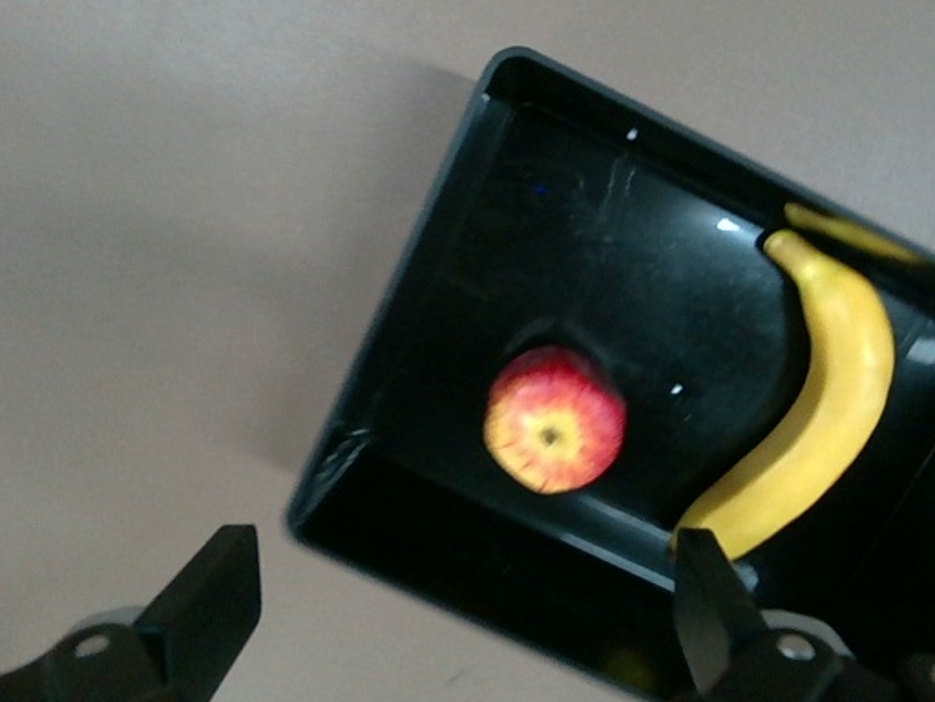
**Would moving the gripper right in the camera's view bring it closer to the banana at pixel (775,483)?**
yes

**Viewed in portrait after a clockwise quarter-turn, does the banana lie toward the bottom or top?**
bottom

